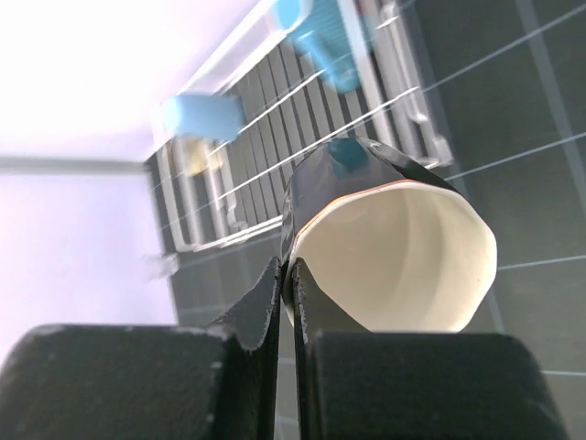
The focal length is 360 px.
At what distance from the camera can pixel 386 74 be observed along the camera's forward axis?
44.4 centimetres

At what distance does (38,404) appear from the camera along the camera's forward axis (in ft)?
0.10

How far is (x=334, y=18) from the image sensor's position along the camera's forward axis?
362mm

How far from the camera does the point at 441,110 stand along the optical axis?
0.41m

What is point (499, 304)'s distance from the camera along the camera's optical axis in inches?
15.07

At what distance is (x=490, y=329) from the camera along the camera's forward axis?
0.39 metres

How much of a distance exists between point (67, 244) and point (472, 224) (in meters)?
0.91

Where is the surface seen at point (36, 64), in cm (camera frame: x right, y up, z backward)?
(-38.5, 23.1, -52.9)

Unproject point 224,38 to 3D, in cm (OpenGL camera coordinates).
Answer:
(-11.2, 29.0, -57.2)

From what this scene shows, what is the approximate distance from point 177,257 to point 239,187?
339 mm

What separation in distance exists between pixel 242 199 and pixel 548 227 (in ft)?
1.50

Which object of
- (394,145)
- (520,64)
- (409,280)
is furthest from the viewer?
(394,145)

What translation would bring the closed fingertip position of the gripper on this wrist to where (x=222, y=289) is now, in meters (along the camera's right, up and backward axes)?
(-0.150, -0.128, -0.606)

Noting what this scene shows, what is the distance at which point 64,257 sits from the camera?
0.82 meters

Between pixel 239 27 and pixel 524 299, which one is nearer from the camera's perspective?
pixel 524 299

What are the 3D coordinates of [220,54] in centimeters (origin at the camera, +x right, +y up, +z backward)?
(-12.6, 28.0, -60.4)

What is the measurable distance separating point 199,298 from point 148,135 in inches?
15.71

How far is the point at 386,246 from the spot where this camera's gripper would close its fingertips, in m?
0.06

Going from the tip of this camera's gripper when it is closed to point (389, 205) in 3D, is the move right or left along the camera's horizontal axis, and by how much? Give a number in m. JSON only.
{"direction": "right", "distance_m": 0.050}

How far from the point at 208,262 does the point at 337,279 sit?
646mm

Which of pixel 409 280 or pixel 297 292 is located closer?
pixel 297 292

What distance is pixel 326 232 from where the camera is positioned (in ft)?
0.60

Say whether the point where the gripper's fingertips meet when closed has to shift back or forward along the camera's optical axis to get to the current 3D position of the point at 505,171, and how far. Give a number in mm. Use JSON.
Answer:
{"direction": "forward", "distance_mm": 218}

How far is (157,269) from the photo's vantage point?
869 mm

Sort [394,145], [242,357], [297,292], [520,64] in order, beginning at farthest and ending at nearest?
[394,145] > [520,64] > [297,292] > [242,357]

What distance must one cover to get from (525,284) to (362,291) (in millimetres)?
278

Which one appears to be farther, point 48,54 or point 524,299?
point 48,54
